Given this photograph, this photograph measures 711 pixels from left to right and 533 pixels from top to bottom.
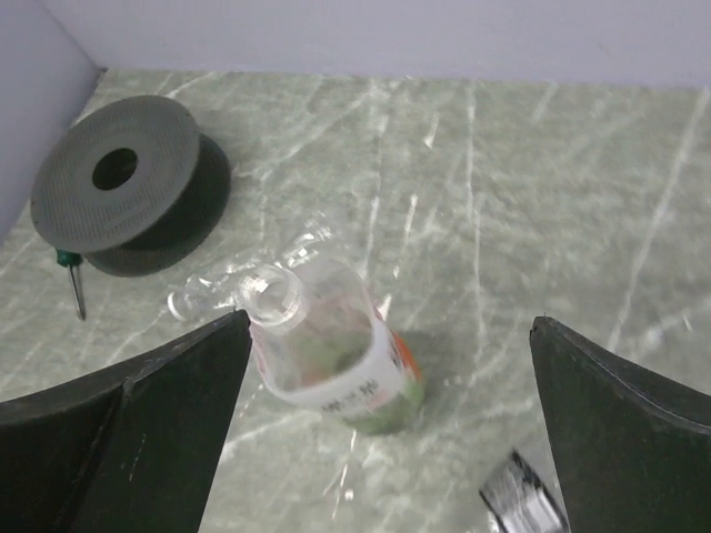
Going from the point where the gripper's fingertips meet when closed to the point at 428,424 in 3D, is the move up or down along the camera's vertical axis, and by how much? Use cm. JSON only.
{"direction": "down", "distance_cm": 11.5}

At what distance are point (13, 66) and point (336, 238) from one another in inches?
19.30

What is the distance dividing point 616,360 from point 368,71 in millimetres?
551

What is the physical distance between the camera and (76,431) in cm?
7.8

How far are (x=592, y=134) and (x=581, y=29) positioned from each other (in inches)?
4.01

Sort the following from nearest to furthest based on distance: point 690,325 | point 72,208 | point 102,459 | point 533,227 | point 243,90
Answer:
1. point 102,459
2. point 690,325
3. point 533,227
4. point 72,208
5. point 243,90

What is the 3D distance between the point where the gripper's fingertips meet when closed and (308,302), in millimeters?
105

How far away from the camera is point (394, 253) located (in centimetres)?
47.7

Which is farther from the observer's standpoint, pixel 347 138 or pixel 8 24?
pixel 8 24

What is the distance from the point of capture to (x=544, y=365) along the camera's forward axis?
12.7 centimetres

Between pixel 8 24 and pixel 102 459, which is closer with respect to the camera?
pixel 102 459

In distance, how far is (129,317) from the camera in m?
0.537

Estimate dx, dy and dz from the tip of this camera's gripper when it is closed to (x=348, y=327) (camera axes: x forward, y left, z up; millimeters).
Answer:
(112, 13, -14)

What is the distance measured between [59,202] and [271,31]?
30.2 cm

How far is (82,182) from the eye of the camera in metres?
0.544

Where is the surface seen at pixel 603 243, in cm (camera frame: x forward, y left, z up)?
(41.9, -22.7, 2.1)

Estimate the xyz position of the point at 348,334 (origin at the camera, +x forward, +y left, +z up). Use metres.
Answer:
(0.260, 0.003, -0.036)

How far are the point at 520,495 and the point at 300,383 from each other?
21.0 cm

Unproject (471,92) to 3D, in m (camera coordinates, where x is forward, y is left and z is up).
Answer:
(0.531, -0.131, 0.196)

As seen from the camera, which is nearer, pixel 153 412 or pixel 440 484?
pixel 153 412

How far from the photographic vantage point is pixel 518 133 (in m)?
0.492

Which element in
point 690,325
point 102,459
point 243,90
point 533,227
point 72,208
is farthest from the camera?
point 243,90

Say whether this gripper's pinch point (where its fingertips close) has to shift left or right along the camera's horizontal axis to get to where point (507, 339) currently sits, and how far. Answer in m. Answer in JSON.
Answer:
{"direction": "right", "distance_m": 0.123}

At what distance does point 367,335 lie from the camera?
26.6 cm

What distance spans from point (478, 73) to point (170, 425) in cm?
52.7

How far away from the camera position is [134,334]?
0.525 metres

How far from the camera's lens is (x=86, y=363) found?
52.8 centimetres
